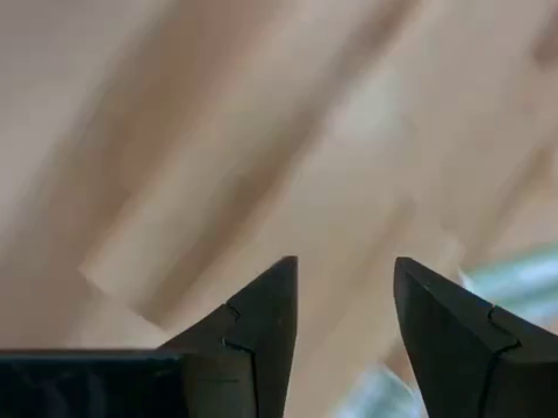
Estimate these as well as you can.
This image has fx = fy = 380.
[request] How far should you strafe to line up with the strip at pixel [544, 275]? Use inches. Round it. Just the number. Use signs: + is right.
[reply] +4
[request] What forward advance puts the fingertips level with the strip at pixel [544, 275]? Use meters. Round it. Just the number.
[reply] 0.07
